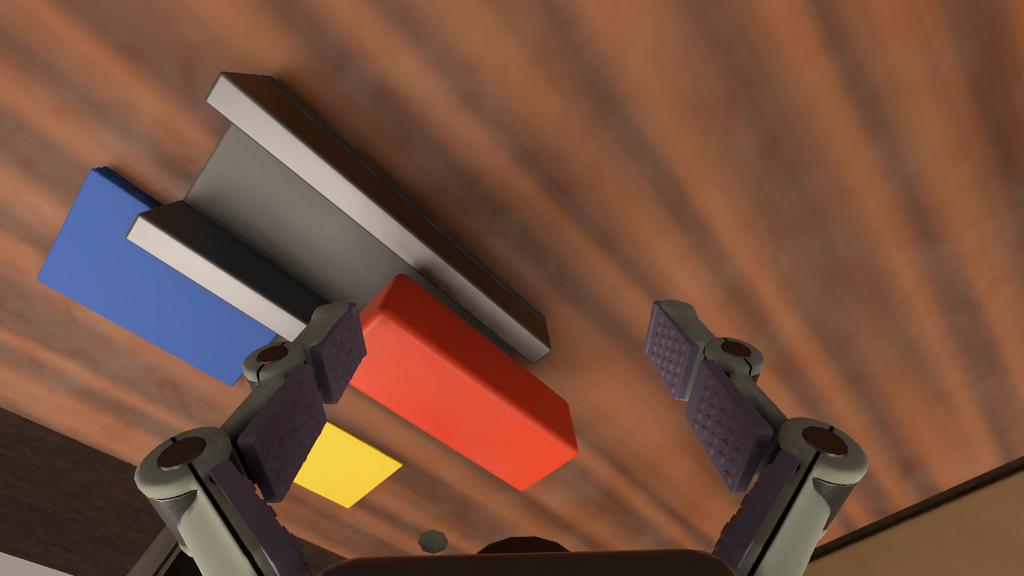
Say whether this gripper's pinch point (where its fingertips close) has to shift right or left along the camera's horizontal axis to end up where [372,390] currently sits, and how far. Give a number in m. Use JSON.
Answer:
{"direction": "left", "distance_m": 0.062}

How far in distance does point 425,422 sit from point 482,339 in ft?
0.163

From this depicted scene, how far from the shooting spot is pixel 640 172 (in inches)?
8.21

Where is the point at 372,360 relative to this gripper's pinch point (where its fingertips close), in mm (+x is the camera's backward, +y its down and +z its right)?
(-25, 18, -60)

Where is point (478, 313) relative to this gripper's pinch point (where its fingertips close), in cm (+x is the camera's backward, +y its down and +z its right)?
(-6.4, 0.0, -1.6)

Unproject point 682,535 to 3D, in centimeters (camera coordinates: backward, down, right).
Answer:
(-37.2, 24.8, 17.1)

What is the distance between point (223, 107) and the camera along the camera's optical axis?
6.09 inches

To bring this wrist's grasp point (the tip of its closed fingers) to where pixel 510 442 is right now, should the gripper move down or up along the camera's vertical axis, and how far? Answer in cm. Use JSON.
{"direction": "down", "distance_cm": 6.5}

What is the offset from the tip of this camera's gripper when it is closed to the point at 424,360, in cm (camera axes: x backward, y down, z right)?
(-2.6, 1.8, -3.7)

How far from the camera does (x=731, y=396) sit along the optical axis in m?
0.092

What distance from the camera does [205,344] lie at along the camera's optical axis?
242 mm

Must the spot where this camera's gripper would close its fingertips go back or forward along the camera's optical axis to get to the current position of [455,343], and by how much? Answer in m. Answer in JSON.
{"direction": "forward", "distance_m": 0.038}

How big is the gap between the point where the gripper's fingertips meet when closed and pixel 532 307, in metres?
0.104

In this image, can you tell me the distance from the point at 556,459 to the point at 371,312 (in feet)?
0.400

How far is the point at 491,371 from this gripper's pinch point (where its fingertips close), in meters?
0.053

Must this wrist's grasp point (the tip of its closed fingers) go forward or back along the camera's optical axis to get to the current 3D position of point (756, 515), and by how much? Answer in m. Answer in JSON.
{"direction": "back", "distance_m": 0.074}

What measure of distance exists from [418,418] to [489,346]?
5.0 centimetres

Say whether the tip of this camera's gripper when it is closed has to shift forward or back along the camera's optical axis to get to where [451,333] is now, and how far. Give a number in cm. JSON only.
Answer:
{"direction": "forward", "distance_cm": 4.1}

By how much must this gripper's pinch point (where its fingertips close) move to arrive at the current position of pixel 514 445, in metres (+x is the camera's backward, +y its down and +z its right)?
(-0.052, 0.067, 0.003)

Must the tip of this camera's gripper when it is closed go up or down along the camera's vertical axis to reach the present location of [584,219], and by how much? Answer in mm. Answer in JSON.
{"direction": "up", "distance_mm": 55}
